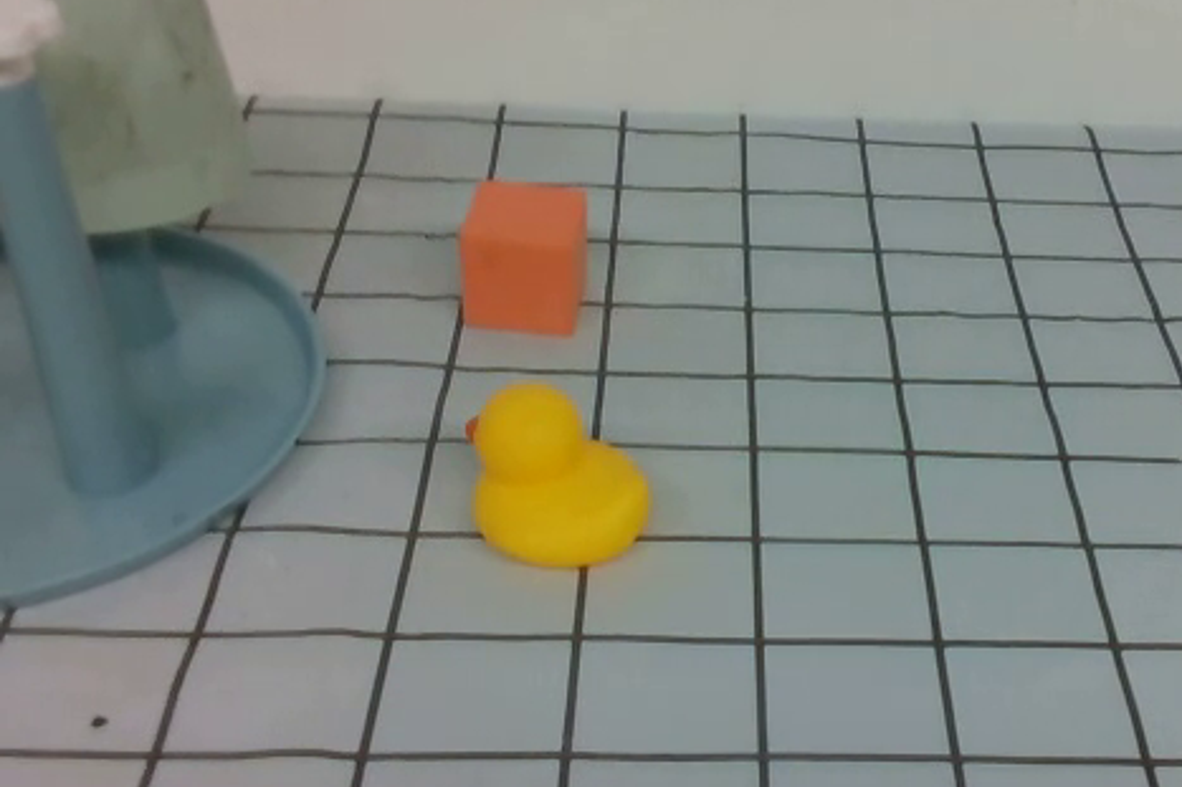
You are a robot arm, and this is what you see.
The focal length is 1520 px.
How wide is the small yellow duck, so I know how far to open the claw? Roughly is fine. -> about 5 cm
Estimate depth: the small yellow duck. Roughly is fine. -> about 38 cm
